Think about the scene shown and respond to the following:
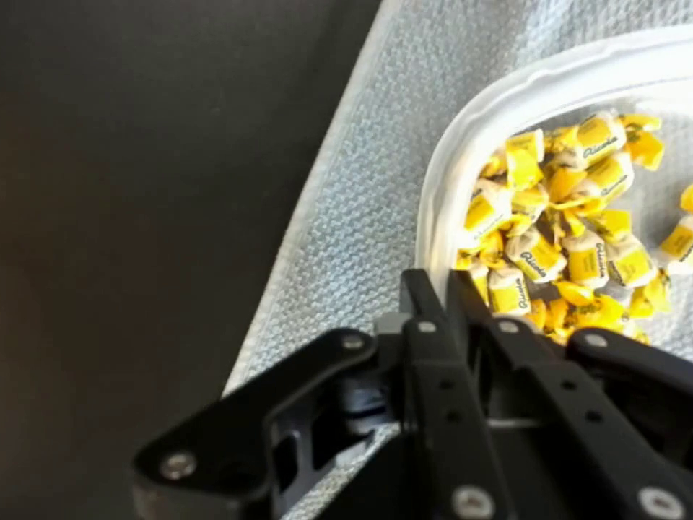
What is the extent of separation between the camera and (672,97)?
20.8 cm

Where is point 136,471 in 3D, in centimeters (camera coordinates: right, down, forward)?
(-3.3, 3.3, 8.3)

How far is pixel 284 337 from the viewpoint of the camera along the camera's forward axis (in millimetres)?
236

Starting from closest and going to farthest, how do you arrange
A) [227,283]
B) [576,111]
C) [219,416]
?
[219,416] → [576,111] → [227,283]

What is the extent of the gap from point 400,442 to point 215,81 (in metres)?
0.161

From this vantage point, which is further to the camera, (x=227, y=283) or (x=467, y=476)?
(x=227, y=283)

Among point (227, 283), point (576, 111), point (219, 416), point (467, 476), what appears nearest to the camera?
point (467, 476)

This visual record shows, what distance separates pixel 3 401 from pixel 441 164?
8.72 inches

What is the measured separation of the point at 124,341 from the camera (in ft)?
0.773

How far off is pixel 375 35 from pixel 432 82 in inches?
1.11

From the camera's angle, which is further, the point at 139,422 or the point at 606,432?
the point at 139,422

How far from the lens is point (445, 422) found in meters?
0.088

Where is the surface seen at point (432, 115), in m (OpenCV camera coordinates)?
(0.034, -0.057, 0.209)

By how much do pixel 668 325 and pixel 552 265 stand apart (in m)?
0.075

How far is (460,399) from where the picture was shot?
94 mm

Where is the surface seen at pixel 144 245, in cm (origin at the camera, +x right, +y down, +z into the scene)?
(-8.5, -0.6, 22.2)

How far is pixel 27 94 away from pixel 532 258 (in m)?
0.203

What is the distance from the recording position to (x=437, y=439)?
83 mm

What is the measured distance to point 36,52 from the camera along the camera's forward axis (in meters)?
0.196

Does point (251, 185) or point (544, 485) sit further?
point (251, 185)

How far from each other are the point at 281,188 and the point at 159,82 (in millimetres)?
61

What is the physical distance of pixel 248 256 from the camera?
8.89 inches

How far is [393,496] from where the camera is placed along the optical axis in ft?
0.265
